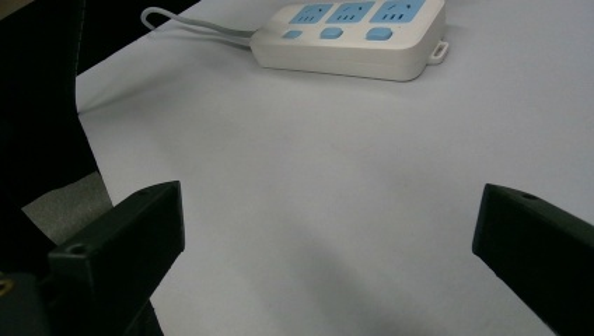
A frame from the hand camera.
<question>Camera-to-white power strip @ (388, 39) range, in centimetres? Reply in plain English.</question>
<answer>Relative to the camera, the white power strip @ (388, 39) sits at a depth of 21.6cm.</answer>
